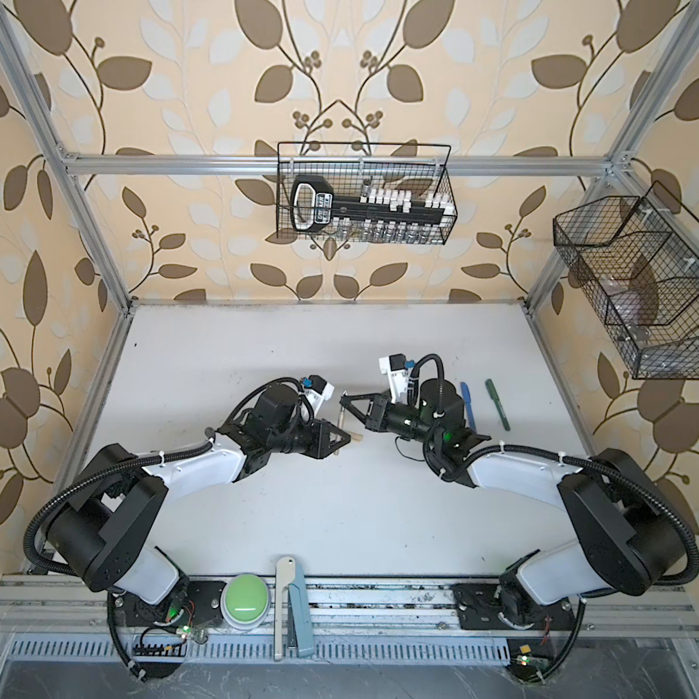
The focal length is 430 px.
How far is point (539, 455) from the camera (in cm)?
54.6
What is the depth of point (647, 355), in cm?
64.7
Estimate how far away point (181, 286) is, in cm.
123.1
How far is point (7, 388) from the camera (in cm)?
79.0
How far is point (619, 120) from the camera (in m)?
0.869
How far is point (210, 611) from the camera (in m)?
0.739
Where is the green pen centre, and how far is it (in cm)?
(489, 384), 104.6 cm
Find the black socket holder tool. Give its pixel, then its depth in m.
(313, 205), 0.850 m
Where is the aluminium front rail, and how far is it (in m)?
(346, 605), 0.760 m
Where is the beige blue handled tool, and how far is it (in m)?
(290, 578), 0.750 m
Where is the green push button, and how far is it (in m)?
(245, 599), 0.738 m
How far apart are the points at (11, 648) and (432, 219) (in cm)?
107.0
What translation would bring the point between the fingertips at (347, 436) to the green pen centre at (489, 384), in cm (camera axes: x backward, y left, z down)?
-20.9, -36.9, -8.4
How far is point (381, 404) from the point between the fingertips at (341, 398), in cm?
10.9
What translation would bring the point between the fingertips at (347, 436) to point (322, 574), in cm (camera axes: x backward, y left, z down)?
4.6, 5.0, 24.5
